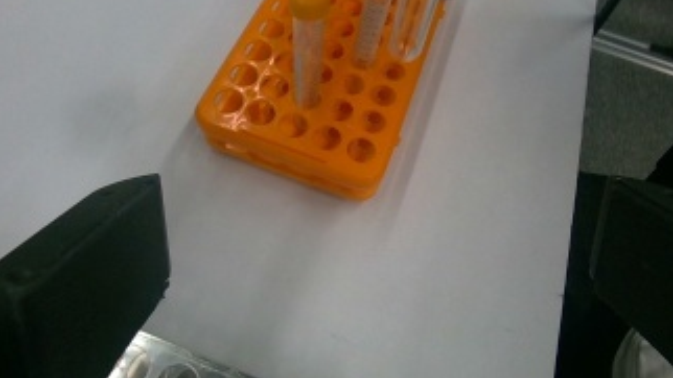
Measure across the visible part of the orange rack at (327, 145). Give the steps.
Physical size ≈ 12.4 cm
Opposite edges: (254, 14), (414, 87)
Apparent size = √((414 − 254)² + (87 − 14)²) = 176 px
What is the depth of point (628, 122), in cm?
120.8
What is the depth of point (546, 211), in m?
0.325
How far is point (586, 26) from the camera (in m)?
0.412
